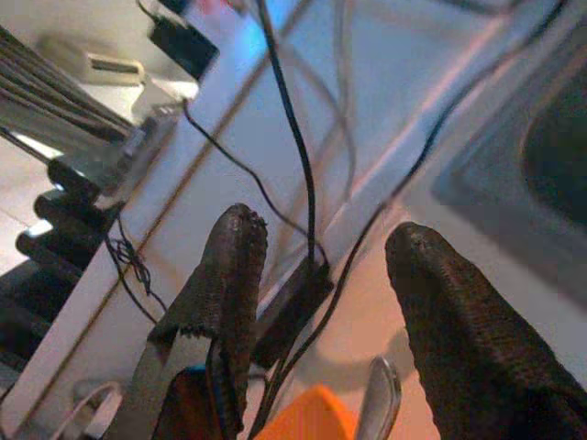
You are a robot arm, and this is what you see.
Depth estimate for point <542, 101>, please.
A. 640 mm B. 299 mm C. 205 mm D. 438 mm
B.
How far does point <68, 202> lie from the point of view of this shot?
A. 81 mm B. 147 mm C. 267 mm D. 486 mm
D.
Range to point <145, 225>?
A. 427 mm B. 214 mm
A.
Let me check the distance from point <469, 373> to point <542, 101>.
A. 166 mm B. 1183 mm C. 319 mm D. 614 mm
C.
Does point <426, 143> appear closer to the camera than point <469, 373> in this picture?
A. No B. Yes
A.
